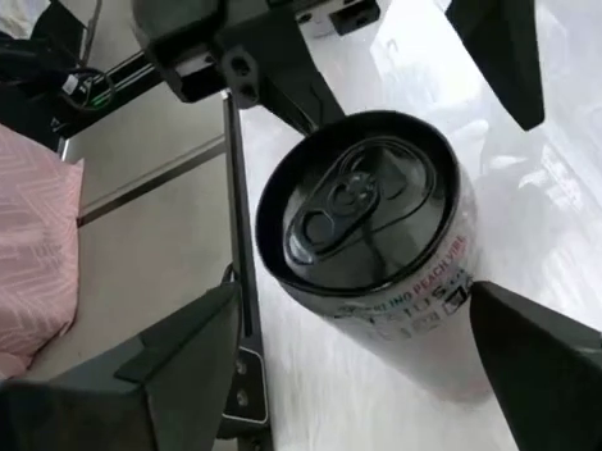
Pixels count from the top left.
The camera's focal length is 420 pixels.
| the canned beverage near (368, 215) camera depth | 10.4 cm |
